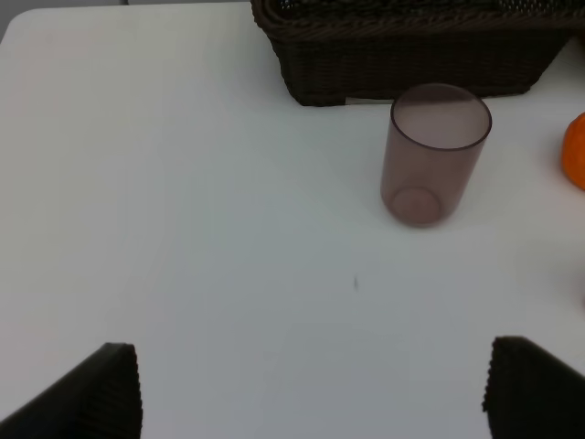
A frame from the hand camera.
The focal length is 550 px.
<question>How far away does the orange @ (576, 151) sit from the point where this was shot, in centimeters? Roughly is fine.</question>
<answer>46cm.</answer>
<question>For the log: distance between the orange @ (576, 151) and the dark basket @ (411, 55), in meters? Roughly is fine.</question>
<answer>0.16m.</answer>
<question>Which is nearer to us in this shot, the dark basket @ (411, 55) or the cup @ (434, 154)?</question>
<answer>The cup.</answer>
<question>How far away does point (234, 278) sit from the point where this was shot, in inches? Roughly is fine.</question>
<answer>17in.</answer>
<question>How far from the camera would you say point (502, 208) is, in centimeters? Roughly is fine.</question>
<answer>46cm.</answer>
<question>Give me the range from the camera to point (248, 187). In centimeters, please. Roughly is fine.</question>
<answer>48cm.</answer>
